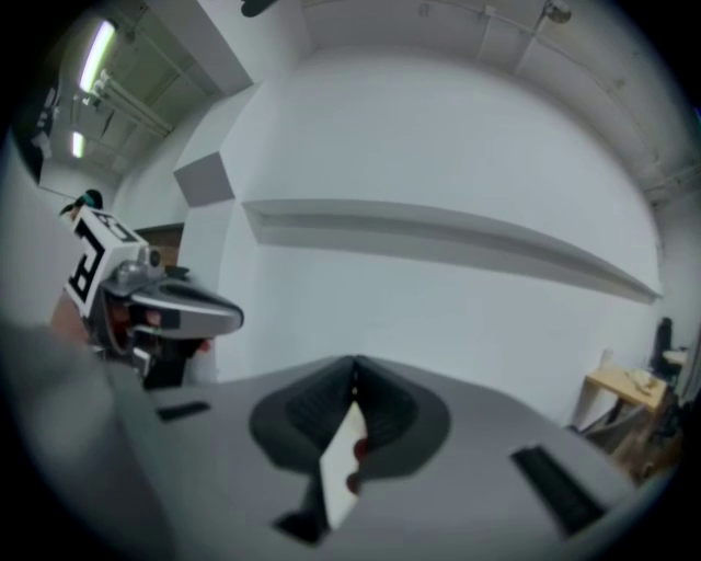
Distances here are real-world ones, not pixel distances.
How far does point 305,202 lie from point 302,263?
0.840ft

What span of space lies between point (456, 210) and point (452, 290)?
311 millimetres

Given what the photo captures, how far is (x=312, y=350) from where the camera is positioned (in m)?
0.658

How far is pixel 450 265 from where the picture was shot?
0.608 m

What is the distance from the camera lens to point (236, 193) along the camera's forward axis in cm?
54.6

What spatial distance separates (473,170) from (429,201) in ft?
0.778

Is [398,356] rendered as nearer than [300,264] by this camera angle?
Yes

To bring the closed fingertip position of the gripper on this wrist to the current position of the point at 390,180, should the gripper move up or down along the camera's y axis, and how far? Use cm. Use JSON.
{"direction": "up", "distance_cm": 37.0}

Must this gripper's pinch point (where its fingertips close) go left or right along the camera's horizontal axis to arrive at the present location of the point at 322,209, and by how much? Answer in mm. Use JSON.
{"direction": "left", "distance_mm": 115}

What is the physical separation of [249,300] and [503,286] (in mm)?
1153

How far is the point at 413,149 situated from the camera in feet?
1.604

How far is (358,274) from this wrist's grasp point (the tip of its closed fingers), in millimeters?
554

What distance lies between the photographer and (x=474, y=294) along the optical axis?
0.585 meters

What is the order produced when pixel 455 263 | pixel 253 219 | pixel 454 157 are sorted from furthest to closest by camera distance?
pixel 253 219
pixel 455 263
pixel 454 157

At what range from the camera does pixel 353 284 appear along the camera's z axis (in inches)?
25.86

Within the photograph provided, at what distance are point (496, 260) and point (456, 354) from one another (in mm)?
437

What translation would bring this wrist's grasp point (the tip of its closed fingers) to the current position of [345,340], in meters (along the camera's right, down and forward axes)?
(-0.023, 0.206, 0.537)

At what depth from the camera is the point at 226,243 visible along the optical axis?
543 mm

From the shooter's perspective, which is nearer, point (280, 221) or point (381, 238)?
point (381, 238)

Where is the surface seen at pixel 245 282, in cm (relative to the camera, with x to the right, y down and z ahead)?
(-49.0, 2.6, 67.8)

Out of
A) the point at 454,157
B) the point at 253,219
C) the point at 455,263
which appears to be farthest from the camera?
the point at 253,219

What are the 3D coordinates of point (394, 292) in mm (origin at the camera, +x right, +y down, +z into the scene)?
(164, 61, 633)

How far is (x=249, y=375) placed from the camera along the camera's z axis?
69.1 centimetres

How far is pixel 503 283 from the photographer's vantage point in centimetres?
56.7

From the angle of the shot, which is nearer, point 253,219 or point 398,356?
point 398,356

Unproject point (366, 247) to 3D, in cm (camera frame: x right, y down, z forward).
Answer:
(5.4, -11.9, 66.0)

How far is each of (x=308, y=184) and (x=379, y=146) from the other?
297 millimetres
